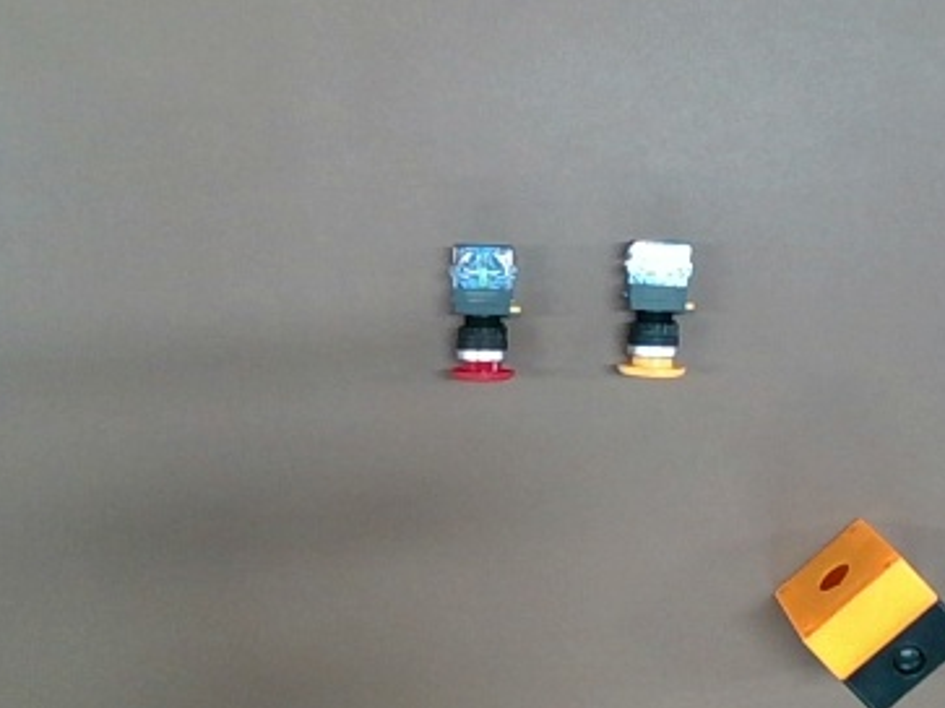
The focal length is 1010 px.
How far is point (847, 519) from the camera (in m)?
0.617
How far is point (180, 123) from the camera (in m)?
0.572
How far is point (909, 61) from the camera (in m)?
0.566
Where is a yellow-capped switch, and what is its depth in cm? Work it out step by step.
Position in the image: (868, 615)
Endpoints: (816, 557), (923, 678)
Size in the image = √((923 - 816)² + (678 - 557)²) = 162 px
True size ≈ 9.0 cm
Distance = focal length × true size / size in the image = 1010 × 9.0 / 162 = 56.1 cm
